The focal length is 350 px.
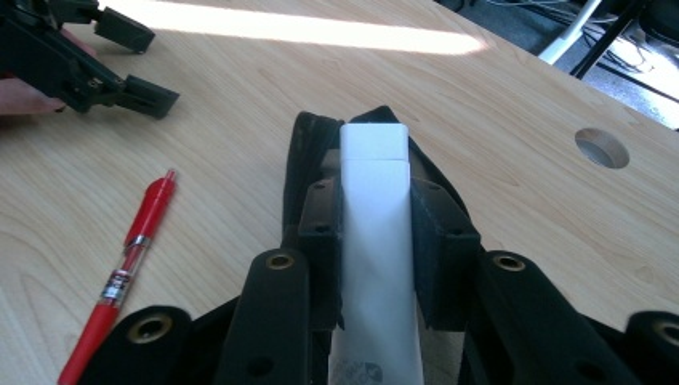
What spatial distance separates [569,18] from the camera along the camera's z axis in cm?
163.4

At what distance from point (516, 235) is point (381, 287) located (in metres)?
0.205

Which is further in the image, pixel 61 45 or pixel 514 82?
pixel 514 82

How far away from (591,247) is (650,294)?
0.045m

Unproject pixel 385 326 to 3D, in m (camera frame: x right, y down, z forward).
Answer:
(0.012, 0.034, 0.089)

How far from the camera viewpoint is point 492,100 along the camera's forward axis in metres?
0.340

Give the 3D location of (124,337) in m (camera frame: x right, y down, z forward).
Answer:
(-0.034, 0.023, 0.055)

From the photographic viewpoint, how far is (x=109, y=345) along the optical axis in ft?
0.177

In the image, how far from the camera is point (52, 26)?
217 millimetres

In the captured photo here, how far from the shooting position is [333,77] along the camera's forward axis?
0.328 meters

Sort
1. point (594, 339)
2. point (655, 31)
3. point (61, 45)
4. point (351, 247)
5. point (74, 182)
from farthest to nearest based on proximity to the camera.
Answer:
point (655, 31), point (74, 182), point (61, 45), point (351, 247), point (594, 339)

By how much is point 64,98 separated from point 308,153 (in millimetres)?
155

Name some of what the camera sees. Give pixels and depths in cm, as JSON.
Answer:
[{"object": "white tube", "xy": [375, 241], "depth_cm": 9.5}]

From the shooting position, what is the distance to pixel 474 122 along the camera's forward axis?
31.8cm

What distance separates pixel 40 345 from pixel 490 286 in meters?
0.229

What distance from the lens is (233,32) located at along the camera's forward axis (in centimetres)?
34.9

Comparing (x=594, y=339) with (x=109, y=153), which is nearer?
(x=594, y=339)

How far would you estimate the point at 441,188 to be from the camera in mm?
99
